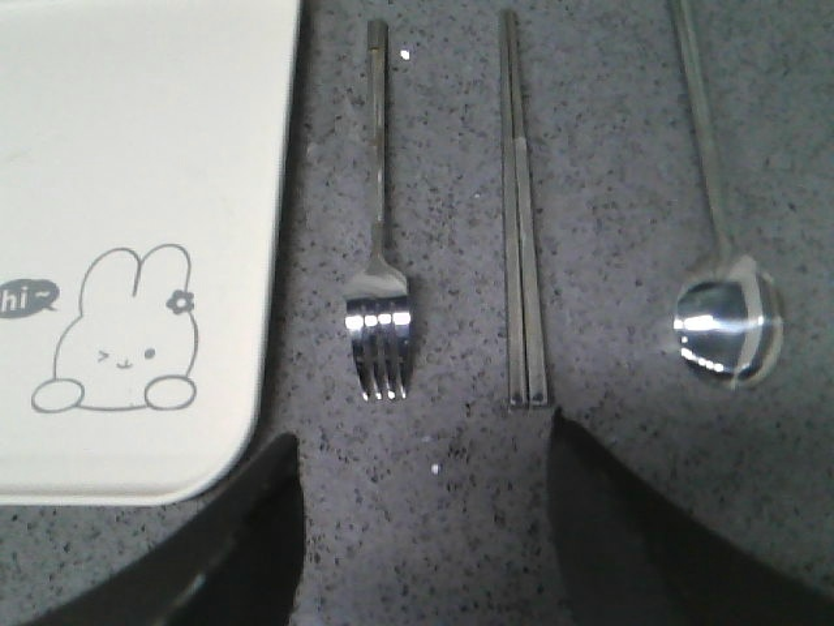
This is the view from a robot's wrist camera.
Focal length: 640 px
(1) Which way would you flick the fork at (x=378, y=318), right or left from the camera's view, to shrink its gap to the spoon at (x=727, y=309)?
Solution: Right.
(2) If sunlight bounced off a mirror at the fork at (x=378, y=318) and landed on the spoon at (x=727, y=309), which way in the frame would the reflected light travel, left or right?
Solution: Right.
